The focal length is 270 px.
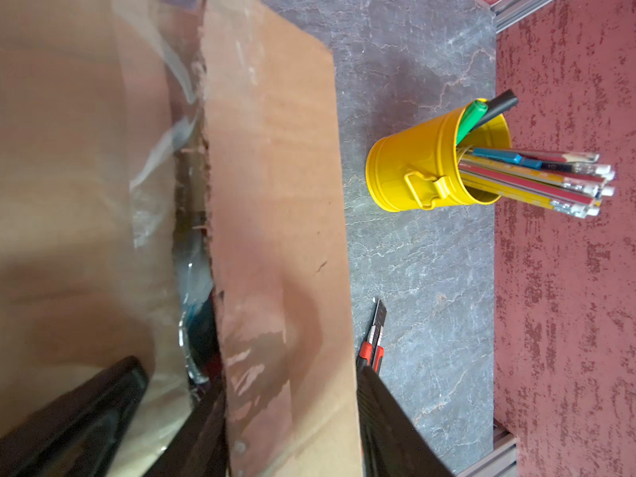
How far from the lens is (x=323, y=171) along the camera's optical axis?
0.359 ft

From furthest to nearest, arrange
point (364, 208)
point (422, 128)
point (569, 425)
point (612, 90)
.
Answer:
point (569, 425), point (612, 90), point (364, 208), point (422, 128)

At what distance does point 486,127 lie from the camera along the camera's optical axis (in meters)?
0.29

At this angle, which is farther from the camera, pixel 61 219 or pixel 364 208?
pixel 364 208

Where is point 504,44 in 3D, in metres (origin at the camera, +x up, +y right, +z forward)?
(0.342, 0.347, 0.530)

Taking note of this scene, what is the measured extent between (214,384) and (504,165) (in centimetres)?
28.4

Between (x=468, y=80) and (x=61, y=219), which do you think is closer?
(x=61, y=219)

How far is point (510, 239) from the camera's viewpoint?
0.53 metres

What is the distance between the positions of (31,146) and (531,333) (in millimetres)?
654

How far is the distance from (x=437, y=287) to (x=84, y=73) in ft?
1.42

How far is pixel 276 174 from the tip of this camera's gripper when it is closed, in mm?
69

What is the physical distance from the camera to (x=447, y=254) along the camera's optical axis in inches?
16.79

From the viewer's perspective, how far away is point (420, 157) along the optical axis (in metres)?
0.27

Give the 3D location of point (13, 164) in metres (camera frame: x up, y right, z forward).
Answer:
(0.021, -0.091, 0.072)

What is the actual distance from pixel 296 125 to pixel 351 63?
27.9cm

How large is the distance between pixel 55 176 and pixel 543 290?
62.7 centimetres

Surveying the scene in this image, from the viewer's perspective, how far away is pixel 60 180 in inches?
2.82

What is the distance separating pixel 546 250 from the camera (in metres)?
0.49

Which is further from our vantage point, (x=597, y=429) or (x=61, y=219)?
(x=597, y=429)

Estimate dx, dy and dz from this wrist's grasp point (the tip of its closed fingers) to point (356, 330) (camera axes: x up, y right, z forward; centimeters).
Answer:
(-5.8, 5.5, 24.3)

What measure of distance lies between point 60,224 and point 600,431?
66.9cm

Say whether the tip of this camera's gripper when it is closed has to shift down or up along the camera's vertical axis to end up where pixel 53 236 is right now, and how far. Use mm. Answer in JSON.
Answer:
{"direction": "up", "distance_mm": 49}

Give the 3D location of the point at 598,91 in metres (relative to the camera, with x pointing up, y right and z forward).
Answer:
(0.204, 0.411, 0.432)

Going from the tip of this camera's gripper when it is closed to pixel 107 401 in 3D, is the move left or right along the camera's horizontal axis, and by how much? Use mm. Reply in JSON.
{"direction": "left", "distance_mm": 50}

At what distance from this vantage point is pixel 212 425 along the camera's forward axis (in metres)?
0.07

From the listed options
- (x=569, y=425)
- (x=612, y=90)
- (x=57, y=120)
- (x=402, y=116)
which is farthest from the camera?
(x=569, y=425)

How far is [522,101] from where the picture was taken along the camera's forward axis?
51.1 cm
